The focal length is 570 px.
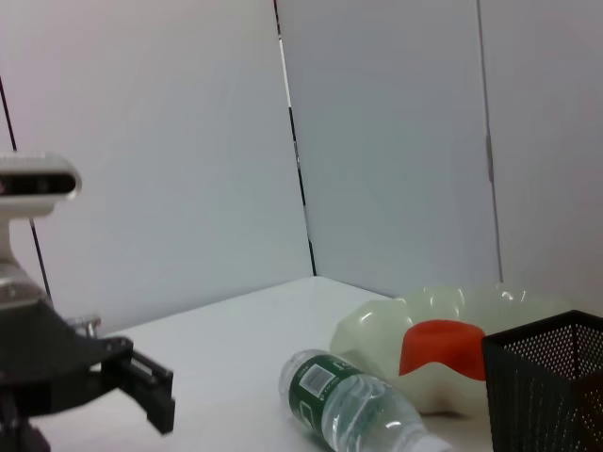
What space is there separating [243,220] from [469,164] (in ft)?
1.314

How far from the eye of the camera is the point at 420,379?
1.406ft

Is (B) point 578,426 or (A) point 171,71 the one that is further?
(A) point 171,71

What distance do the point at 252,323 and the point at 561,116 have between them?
0.454 m

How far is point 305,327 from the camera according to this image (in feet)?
2.375

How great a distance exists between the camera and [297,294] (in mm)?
872

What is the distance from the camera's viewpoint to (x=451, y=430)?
17.64 inches

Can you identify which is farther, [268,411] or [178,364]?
[178,364]

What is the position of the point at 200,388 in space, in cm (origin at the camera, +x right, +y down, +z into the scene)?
(-11.1, 16.5, 58.9)

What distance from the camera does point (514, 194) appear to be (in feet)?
1.892

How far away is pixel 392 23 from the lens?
67.2 centimetres

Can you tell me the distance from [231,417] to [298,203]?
47.1 centimetres

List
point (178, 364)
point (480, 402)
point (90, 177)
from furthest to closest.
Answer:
point (90, 177) → point (178, 364) → point (480, 402)

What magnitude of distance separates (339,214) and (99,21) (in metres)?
0.428

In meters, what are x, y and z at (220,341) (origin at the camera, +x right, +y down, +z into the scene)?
(-0.109, 0.143, 0.717)

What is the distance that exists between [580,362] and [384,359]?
0.741ft

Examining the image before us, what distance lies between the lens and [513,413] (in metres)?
0.325

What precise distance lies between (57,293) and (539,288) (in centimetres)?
62.7

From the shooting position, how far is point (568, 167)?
51.9 cm

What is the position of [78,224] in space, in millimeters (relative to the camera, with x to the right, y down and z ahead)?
(-321, -4, 805)

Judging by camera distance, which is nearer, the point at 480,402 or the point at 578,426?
the point at 578,426

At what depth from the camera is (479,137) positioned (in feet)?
1.969

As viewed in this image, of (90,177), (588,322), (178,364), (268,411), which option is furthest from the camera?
(90,177)
